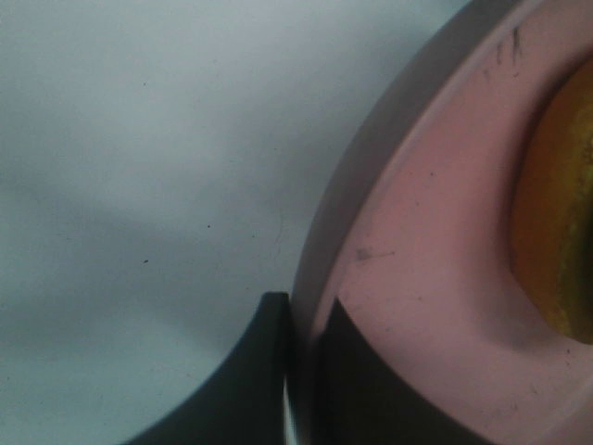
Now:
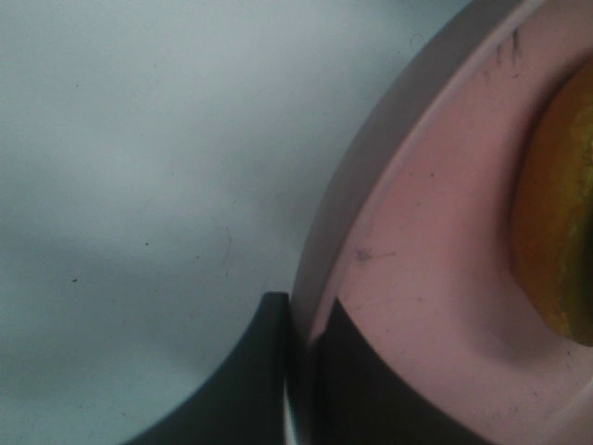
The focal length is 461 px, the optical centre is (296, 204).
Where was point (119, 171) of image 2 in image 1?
[184, 156]
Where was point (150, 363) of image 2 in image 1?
[208, 330]
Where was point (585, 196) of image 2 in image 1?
moved
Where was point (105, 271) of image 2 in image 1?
[170, 248]
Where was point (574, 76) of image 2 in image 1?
moved
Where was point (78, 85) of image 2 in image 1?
[148, 76]
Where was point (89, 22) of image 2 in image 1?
[158, 14]
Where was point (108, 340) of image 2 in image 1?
[172, 310]
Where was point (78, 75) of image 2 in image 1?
[148, 66]
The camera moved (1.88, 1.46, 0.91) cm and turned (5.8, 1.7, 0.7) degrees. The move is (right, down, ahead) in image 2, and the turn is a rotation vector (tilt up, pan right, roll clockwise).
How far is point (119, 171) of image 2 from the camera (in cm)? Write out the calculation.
Match in image 1: (184, 156)
Lens distortion: small
Corrected for the turn = (184, 156) rotated by (-5.8, -1.7, -0.7) degrees = (170, 204)
Shift in x = 170 - 119 = 51 px
Pixels from centre = 170 - 296 = -126 px
Depth = (focal length · move right - pixels from centre · move ahead) / shift = (461 · 1.88 - (-126) · 0.91) / 51 = (866.68 - (-114.66)) / 51 = 981.34 / 51 = 19.2 cm
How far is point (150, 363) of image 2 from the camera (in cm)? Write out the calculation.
Match in image 1: (208, 330)
Lens distortion: small
Corrected for the turn = (208, 330) rotated by (-5.8, -1.7, -0.7) degrees = (192, 384)
Shift in x = 192 - 150 = 42 px
Pixels from centre = 192 - 296 = -104 px
Depth = (focal length · move right - pixels from centre · move ahead) / shift = (461 · 1.88 - (-104) · 0.91) / 42 = (866.68 - (-94.64)) / 42 = 961.32 / 42 = 22.9 cm
